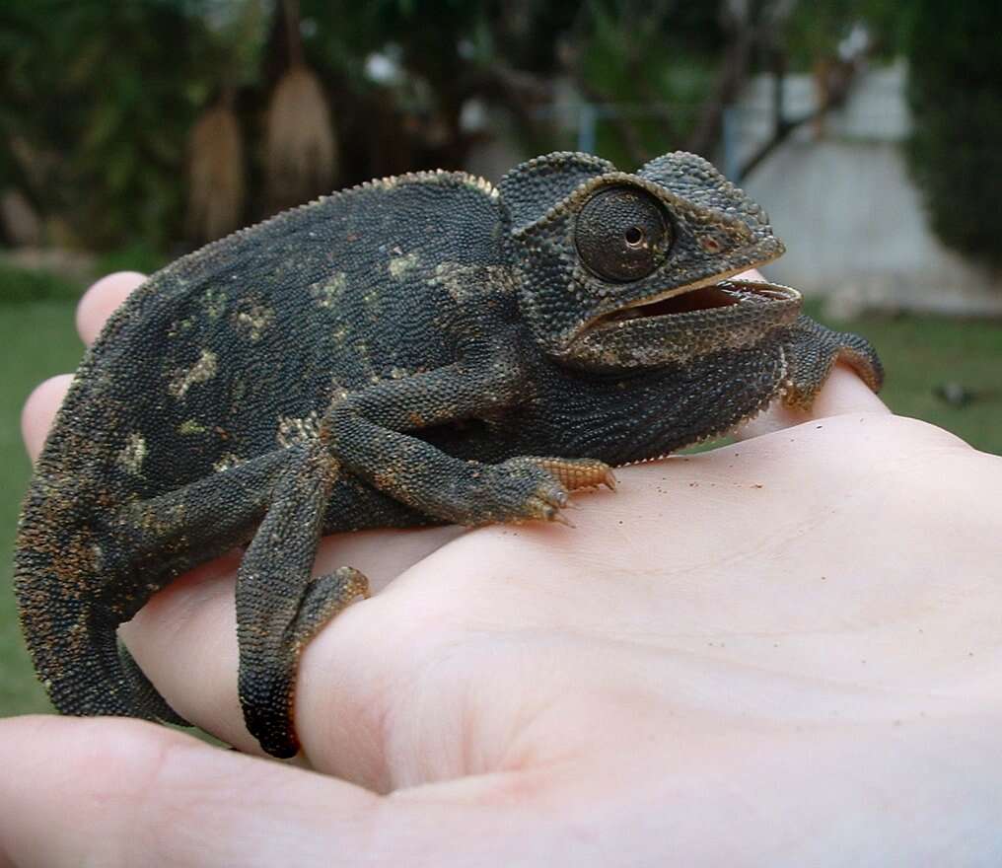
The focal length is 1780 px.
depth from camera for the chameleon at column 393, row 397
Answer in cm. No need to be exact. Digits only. 27
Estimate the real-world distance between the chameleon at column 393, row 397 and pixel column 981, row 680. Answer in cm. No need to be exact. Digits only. 10
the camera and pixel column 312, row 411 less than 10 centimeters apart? Nope
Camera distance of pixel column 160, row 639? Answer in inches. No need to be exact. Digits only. 11
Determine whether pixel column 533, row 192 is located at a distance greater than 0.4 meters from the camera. Nope
